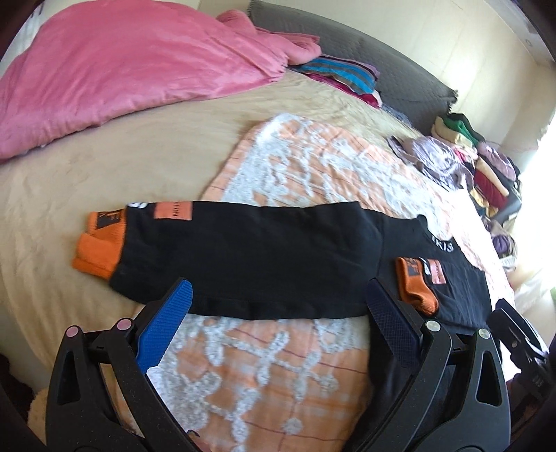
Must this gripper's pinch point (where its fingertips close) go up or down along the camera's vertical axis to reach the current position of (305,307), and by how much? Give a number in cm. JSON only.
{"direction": "down", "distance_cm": 4.3}

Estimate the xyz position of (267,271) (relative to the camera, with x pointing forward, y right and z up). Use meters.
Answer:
(0.198, -0.009, -0.047)

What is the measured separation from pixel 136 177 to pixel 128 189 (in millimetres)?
26

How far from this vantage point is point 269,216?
0.249m

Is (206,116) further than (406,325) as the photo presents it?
Yes

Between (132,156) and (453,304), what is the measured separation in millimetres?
548

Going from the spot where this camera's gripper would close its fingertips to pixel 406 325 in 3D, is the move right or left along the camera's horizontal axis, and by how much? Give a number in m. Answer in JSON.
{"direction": "right", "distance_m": 0.051}

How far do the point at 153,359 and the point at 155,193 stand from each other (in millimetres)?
215

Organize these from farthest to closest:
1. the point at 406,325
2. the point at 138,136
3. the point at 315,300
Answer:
the point at 138,136
the point at 315,300
the point at 406,325

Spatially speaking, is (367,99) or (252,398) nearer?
(252,398)

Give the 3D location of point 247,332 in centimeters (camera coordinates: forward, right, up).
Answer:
(16.0, -2.4, -9.1)

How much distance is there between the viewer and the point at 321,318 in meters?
0.189

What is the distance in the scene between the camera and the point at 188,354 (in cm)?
13.2

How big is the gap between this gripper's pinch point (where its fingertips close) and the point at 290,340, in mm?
77

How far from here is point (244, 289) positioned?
17.9cm

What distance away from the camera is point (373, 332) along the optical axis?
7.39 inches

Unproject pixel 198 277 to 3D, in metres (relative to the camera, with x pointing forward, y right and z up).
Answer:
(0.172, -0.068, -0.048)

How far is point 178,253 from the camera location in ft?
0.595

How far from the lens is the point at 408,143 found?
0.700 metres

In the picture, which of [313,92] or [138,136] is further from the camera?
[313,92]

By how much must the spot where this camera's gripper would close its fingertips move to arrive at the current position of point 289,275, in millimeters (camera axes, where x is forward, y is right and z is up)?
(71, 12, -17)

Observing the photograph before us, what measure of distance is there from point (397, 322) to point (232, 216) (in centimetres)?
19.5

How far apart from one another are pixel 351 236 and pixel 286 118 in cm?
31.6

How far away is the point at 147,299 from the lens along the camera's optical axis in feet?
0.469

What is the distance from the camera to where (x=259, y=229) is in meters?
0.231

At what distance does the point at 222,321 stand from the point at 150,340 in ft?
0.340

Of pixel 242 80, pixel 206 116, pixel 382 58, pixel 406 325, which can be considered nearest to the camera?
pixel 406 325
